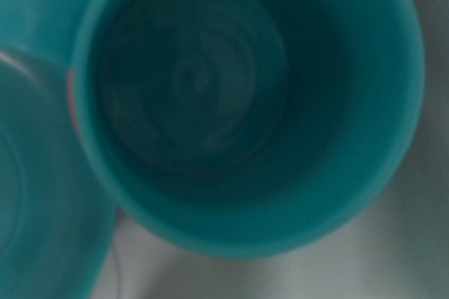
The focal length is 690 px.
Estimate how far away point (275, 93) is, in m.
0.152
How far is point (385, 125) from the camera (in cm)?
12.0
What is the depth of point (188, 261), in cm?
17.9
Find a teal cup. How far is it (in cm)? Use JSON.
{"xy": [246, 56], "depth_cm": 15.2}
